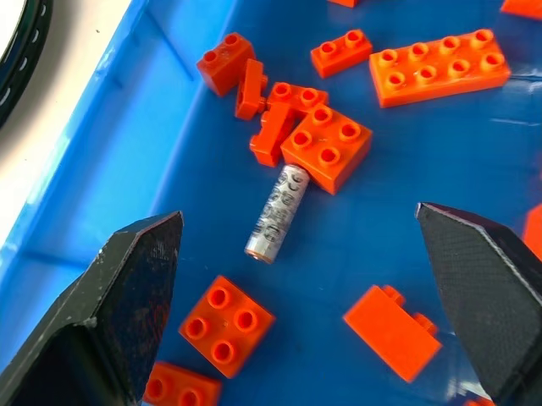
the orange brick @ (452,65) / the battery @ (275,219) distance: 11 centimeters
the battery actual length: 4 centimeters
